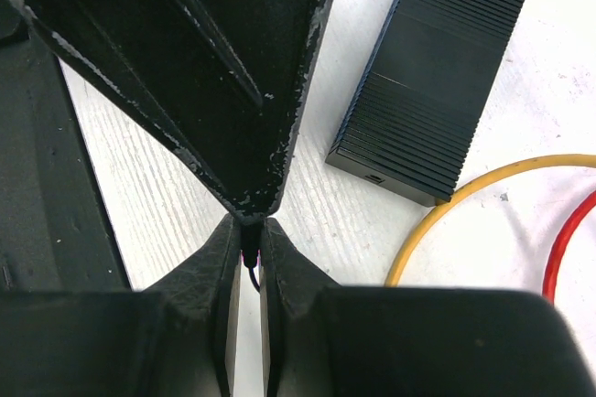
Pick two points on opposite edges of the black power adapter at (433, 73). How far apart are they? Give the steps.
Real span ≈ 6.6 cm
Endpoints: (375, 48), (487, 96)
Span in the image = √((487 - 375)² + (96 - 48)²) = 122 px
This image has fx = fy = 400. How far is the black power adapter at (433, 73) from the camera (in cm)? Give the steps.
Depth = focal length · real span / span in the image = 400 · 6.6 / 122 = 21.6 cm
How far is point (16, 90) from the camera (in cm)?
23.9
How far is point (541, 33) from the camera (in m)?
0.25
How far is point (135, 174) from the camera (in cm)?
23.3
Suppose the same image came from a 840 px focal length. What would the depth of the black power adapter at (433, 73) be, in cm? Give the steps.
Depth = focal length · real span / span in the image = 840 · 6.6 / 122 = 45.4 cm
